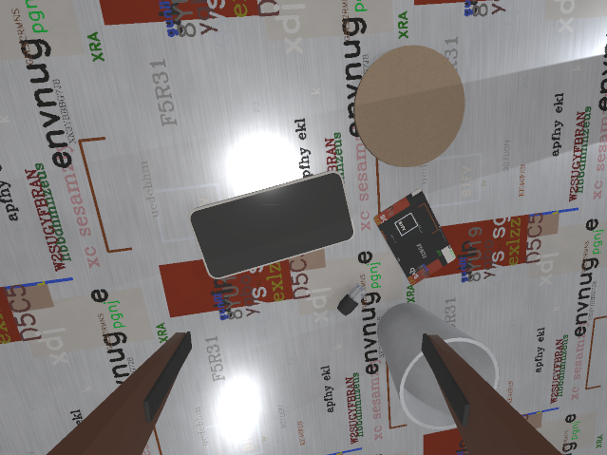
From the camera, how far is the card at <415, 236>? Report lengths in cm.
approximately 31.9 centimetres
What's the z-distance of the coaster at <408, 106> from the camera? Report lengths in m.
approximately 0.287 metres
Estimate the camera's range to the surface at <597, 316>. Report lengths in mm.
approximately 372 millimetres
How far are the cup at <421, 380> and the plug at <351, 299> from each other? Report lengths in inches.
approximately 4.0 inches
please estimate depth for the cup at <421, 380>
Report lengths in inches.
approximately 12.2 inches
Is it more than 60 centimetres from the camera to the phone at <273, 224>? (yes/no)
no
